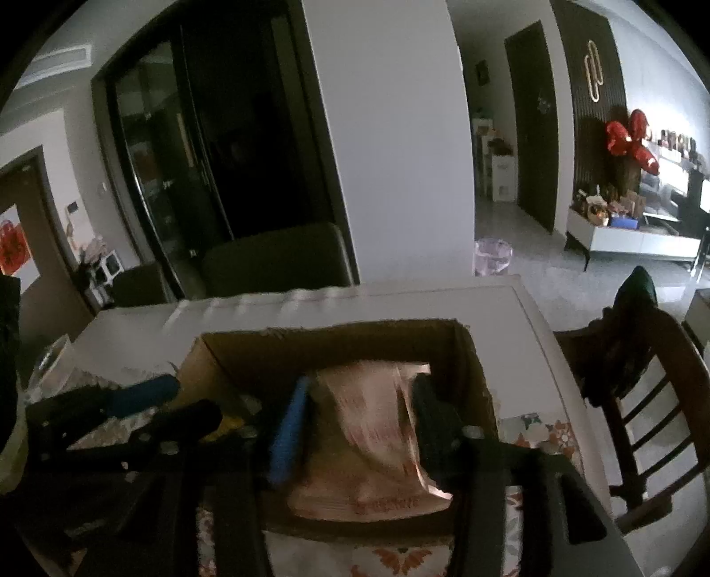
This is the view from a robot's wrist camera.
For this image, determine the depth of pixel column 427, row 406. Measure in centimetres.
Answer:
about 9.3cm
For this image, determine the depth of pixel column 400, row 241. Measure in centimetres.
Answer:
about 128.3cm
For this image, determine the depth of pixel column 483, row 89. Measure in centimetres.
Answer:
about 260.8cm
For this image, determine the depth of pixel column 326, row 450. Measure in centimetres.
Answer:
about 9.6cm
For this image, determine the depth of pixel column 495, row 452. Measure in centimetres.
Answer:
about 6.4cm
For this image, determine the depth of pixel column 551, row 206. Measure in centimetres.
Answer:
about 198.9cm
